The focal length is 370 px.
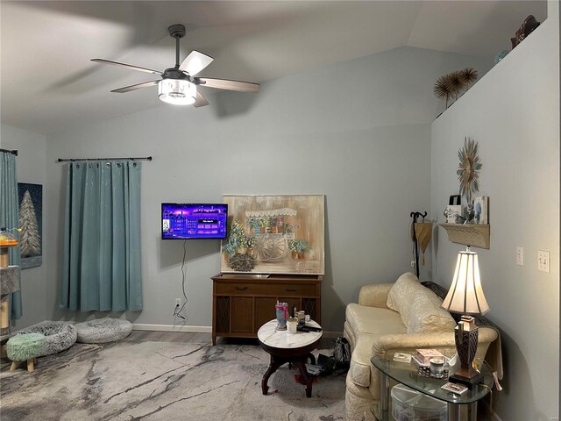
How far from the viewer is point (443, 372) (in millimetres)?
2037

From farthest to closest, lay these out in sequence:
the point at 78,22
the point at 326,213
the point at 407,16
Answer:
the point at 326,213 → the point at 407,16 → the point at 78,22

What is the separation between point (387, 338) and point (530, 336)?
2.60 ft

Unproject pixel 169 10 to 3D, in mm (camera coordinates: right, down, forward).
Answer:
(-783, -1414, 2582)

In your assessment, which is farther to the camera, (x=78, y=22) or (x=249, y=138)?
(x=249, y=138)

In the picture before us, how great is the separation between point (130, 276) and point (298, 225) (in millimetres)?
2118

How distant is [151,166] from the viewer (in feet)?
14.8

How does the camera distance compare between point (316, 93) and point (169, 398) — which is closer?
point (169, 398)

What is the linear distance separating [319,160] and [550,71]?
2555mm

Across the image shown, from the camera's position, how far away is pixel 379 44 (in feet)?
13.0

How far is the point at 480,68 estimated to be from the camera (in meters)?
4.00

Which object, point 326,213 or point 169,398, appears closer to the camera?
point 169,398

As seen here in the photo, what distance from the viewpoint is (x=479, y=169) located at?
2.78 metres

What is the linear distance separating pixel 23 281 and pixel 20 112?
195cm

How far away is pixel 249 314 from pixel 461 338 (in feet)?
7.78

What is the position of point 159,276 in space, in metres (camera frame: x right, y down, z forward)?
(-1.47, 0.81, 4.47)

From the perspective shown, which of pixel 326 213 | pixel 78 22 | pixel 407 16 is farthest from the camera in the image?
pixel 326 213

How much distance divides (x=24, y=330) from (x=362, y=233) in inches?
153

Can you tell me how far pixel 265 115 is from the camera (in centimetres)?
438

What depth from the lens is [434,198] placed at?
13.2ft

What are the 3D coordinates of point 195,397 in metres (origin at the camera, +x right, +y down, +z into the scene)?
(-0.66, 1.44, 2.82)

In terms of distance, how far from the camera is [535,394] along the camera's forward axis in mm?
2055

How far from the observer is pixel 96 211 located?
448cm
